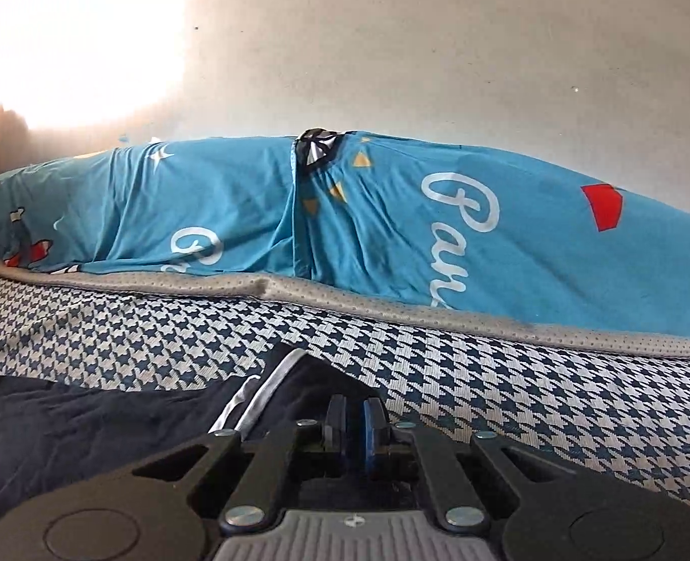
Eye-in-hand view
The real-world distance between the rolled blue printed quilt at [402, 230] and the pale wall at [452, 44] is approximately 25.2 cm.
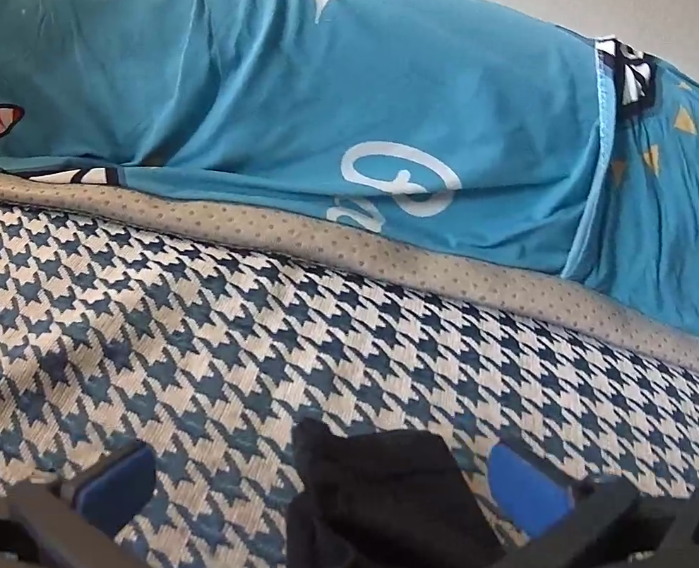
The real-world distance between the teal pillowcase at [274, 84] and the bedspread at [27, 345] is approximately 21.1 cm.
